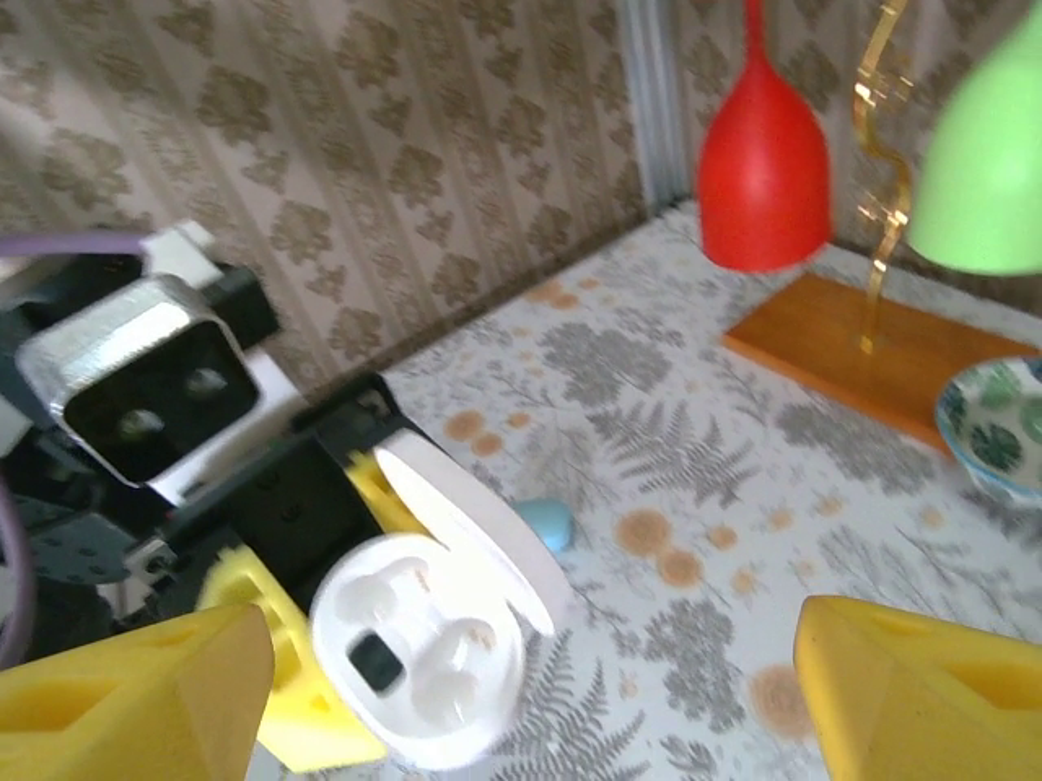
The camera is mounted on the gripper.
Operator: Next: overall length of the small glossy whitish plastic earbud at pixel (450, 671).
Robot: roughly 2.3 centimeters
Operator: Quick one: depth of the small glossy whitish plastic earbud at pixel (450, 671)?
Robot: roughly 14.0 centimeters
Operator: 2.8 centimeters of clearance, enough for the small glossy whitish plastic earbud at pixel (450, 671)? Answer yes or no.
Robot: yes
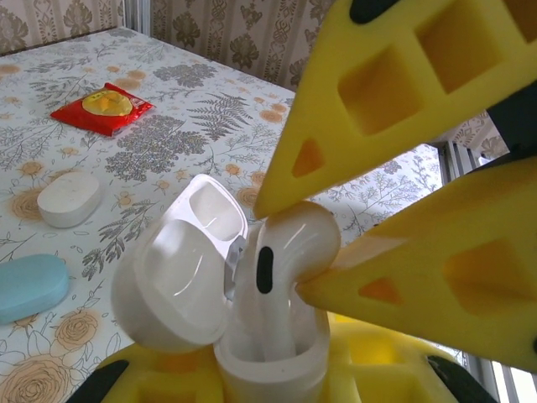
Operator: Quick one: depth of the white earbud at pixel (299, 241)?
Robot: roughly 5.5 centimeters
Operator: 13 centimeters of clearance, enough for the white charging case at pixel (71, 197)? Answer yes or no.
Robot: yes
